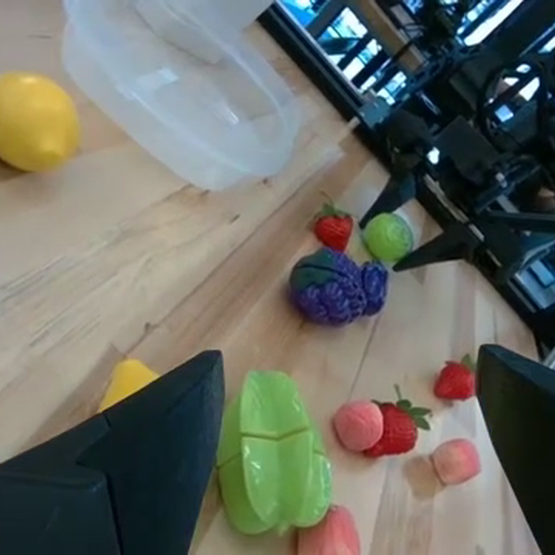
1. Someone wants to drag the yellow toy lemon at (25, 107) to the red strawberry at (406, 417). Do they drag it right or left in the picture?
right
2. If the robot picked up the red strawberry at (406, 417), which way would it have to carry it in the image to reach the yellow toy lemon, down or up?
up
